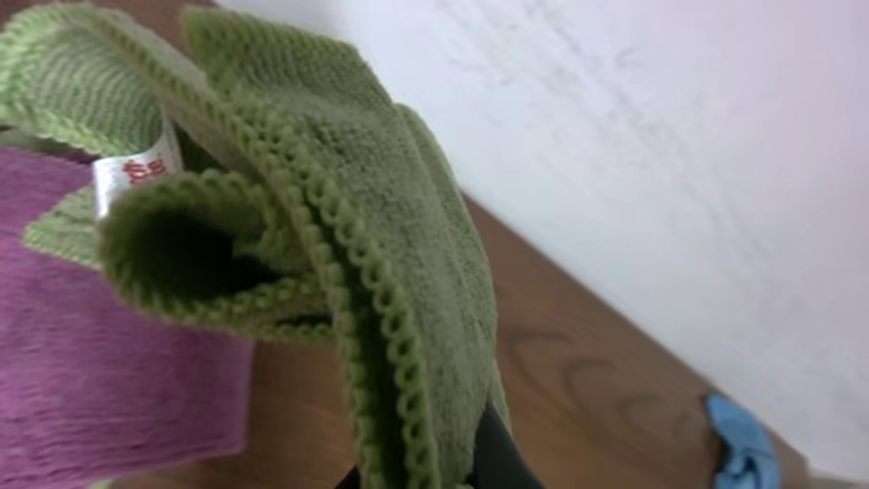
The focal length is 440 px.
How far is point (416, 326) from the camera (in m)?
0.063
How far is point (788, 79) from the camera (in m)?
0.289
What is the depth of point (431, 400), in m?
0.061
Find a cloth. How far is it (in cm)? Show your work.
Pixel: (236, 265)
Edges: (185, 323), (368, 71)
Apparent span = √((368 - 185)² + (323 - 71)²) = 311 px
True span ≈ 5.6 cm
Distance from the camera = focal length × true span / apparent span = 440 × 5.6 / 311 = 7.9 cm
